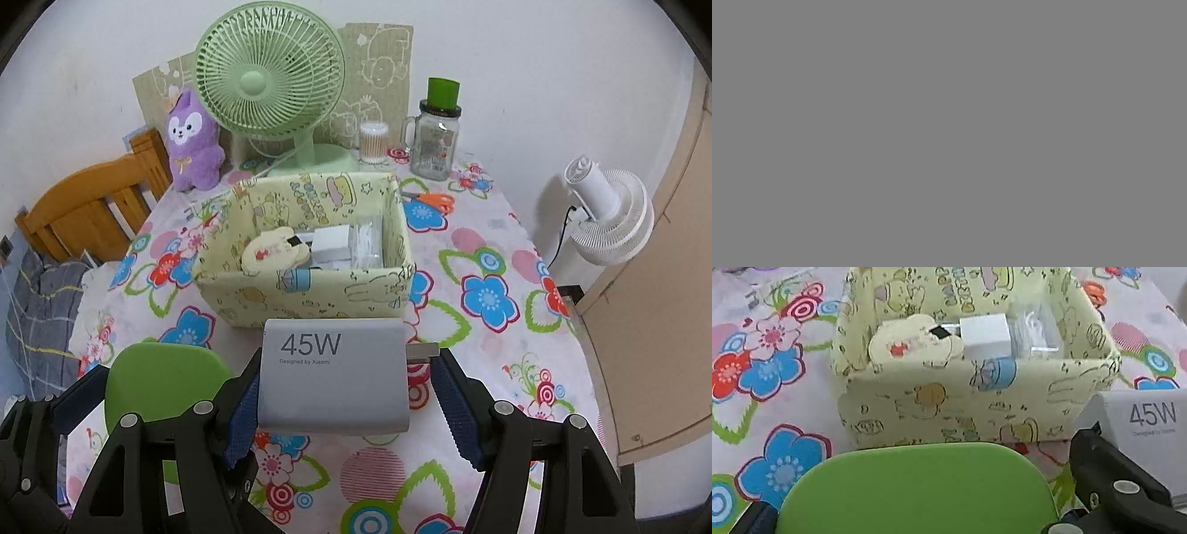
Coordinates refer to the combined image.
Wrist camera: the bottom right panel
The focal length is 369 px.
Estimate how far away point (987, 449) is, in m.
0.115
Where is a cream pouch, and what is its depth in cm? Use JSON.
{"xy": [913, 346], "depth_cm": 31.1}
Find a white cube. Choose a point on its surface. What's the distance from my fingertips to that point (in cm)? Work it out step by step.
Where the fingertips would meet: pixel (916, 500), depth ~ 13.1 cm
White cube: pixel (985, 337), depth ~ 32.6 cm
Forward = object depth - fingertip depth = 32.6 - 13.1 = 19.5 cm
Right of the fingertips ~ 6.2 cm
Down from the fingertips ~ -9.6 cm
Distance = sqrt(forward**2 + right**2 + down**2) = sqrt(19.5**2 + 6.2**2 + (-9.6)**2) = 22.6 cm
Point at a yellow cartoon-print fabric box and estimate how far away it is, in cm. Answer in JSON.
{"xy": [973, 399], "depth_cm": 23.5}
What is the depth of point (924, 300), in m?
0.345
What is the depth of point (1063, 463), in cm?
28.3
